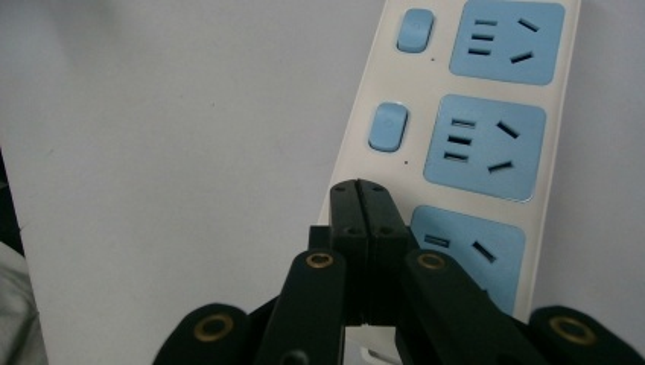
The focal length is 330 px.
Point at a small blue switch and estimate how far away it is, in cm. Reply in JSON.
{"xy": [388, 128], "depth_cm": 11.9}
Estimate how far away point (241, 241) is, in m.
0.153
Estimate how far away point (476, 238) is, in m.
0.103
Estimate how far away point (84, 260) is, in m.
0.171
